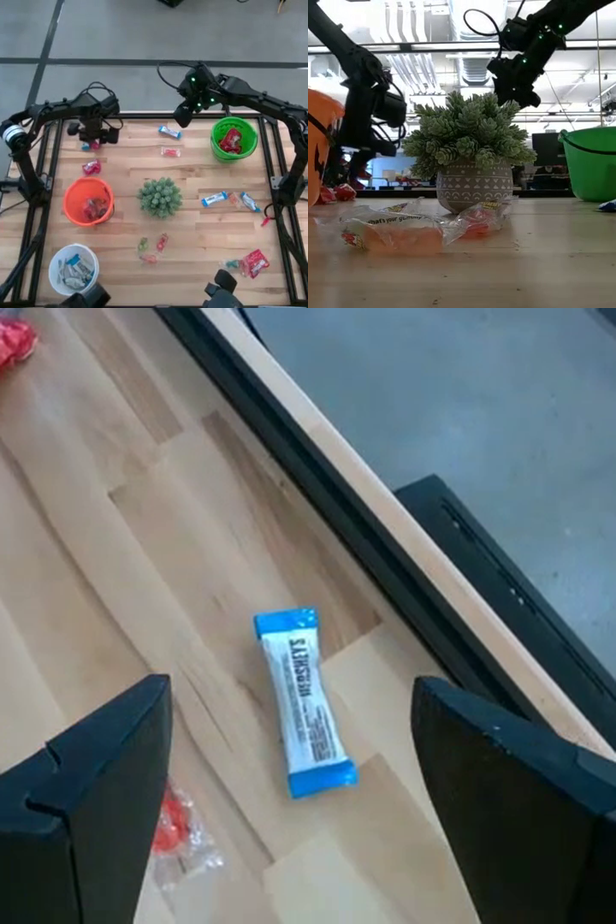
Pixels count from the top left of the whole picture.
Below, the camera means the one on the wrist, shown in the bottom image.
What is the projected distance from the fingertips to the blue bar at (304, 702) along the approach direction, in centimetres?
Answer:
15.1
